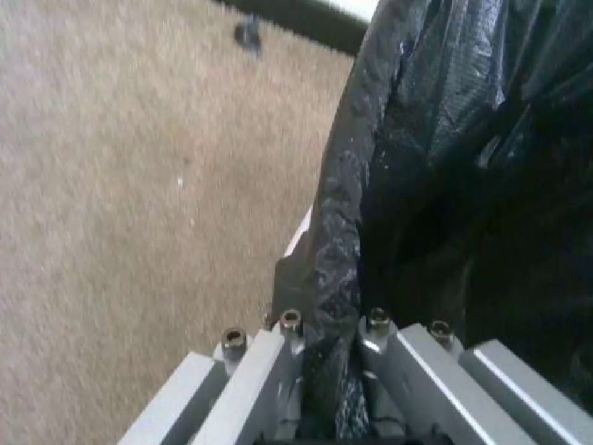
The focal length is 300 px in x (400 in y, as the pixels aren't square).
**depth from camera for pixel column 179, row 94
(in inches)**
15.3 inches

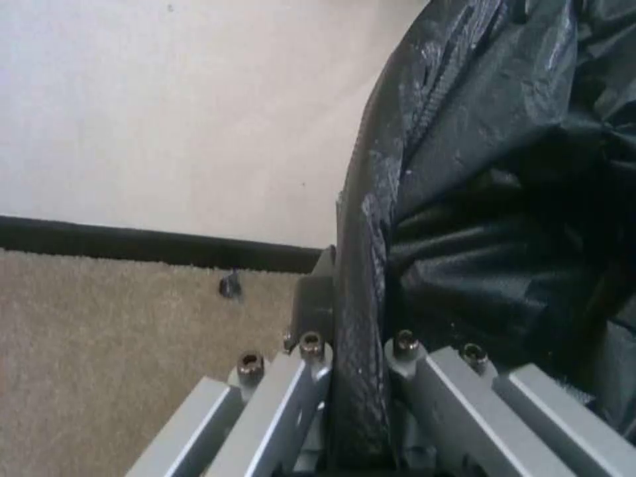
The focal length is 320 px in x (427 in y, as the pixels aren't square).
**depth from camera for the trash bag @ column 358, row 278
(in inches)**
3.9 inches

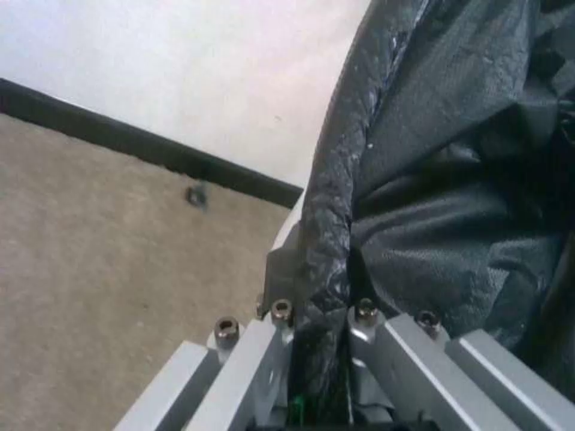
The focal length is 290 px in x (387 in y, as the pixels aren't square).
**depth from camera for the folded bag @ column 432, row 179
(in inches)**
6.4 inches

